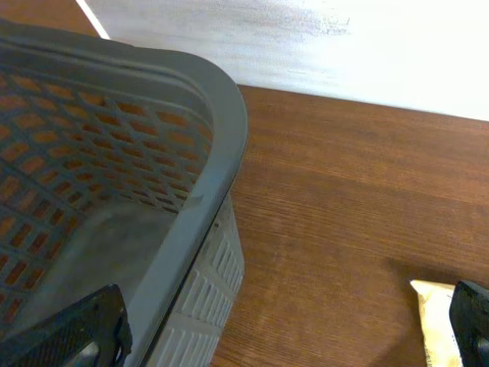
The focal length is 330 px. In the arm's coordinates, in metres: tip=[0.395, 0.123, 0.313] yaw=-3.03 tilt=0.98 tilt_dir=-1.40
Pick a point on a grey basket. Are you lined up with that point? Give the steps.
Grey basket: pixel (116, 133)
Spot straight below the gripper: (310, 357)
Error right in the image: about -0.165 m
Error up in the image: about 0.166 m
Image right, in the arm's axes = (cos(yaw), sin(yaw)) = (cos(-3.03), sin(-3.03)) = (-0.994, -0.111)
Image up, in the arm's axes = (-sin(yaw), cos(yaw)) = (0.111, -0.994)
Move = error right * image right + error up * image up = -0.165 * (-0.994, -0.111) + 0.166 * (0.111, -0.994) = (0.182, -0.147) m
New position = tip + move = (0.395, 0.123) + (0.182, -0.147) = (0.577, -0.024) m
Length of the move = sqrt(0.182^2 + (-0.147)^2) = 0.234 m
Lined up (within 0.02 m)? 0.234 >= 0.02, so no
